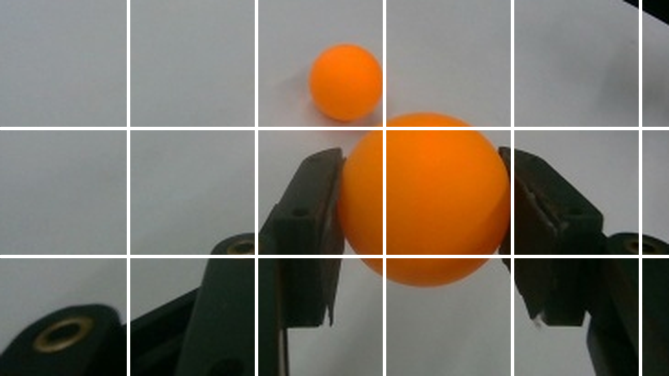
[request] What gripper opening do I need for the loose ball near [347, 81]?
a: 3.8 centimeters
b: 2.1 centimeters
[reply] a
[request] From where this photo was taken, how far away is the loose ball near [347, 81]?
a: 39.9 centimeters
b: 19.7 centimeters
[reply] b
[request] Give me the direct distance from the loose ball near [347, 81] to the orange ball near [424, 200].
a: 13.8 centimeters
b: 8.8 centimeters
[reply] a
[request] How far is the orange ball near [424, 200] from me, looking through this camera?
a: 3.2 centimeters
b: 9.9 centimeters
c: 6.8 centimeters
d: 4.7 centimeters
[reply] c
